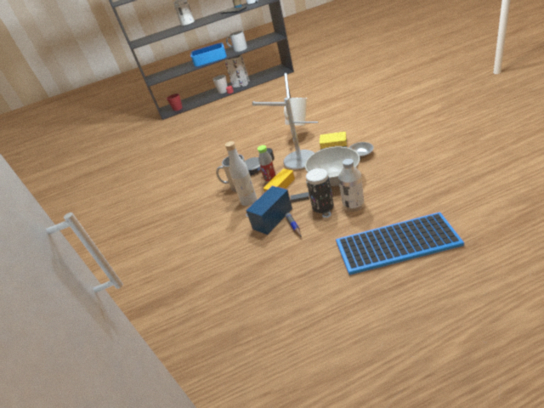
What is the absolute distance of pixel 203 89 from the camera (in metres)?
2.372

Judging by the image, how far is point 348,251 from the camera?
40.50 inches

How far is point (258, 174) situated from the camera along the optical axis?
1.462 meters

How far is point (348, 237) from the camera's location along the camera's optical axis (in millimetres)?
1069

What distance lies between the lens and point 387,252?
3.261 feet

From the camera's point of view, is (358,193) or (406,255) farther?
(358,193)

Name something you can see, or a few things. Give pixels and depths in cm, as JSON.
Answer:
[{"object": "bottle", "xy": [240, 176], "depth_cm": 125.0}, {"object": "keyboard", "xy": [398, 243], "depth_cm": 100.9}, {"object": "block", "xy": [281, 179], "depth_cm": 132.9}, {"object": "jar", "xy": [320, 190], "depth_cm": 113.8}]

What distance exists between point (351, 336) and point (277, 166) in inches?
30.76

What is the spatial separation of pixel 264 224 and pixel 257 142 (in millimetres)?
612

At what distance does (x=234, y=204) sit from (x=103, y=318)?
33.58 inches

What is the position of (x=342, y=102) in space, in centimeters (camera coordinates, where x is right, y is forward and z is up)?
(33.0, 178.0, 47.3)

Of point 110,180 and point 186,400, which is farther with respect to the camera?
point 110,180

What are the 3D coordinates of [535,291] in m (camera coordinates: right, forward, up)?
(0.575, 0.833, -0.192)

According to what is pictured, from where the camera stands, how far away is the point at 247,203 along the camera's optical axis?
1317mm

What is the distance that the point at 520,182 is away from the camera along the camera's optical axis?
43.50 inches

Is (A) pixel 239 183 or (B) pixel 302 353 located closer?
(B) pixel 302 353

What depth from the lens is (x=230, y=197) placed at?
1386 millimetres

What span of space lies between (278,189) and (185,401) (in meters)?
0.664
